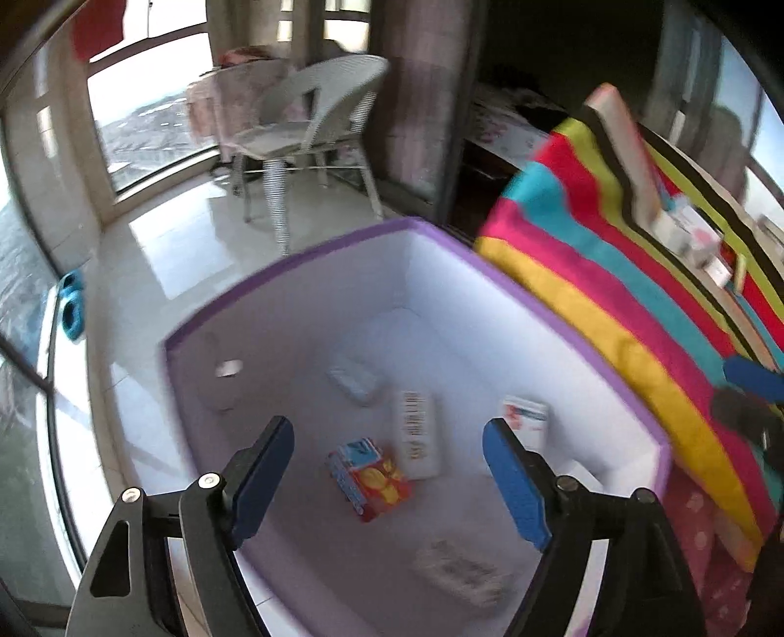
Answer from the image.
(1) In this image, is the long white box narrower than 2.1 centimetres?
Solution: No
(2) Camera-to-purple-rimmed white bin range? Use centimeters. Roughly is fine.
Solution: 22
(3) Which object, the striped cloth or the white wicker chair, has more distance to the camera?
Solution: white wicker chair
(4) Estimate, in the real 3D scene, the distance from the striped cloth located at (x=637, y=304) to the purple-rimmed white bin located at (x=490, y=275). Use centimeters. Roughly is fine.
Solution: 12
(5) Can you tell how far the long white box is from the camera? Use centimeters. Roughly is fine.
Solution: 24
